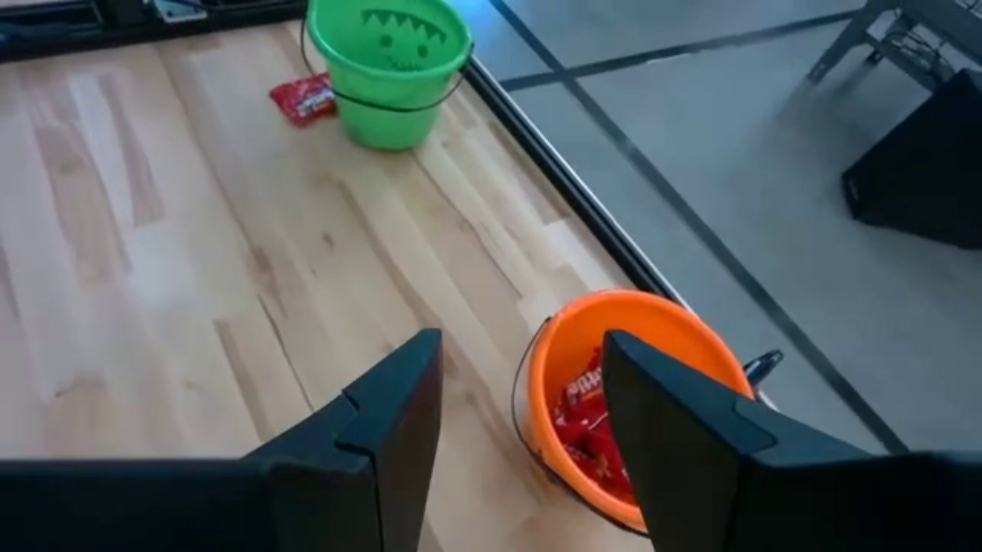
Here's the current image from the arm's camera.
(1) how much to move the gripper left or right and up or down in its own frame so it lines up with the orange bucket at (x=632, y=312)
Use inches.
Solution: right by 4.1in / down by 4.4in
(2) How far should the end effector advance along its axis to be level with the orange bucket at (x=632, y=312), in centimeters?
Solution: 26.5cm
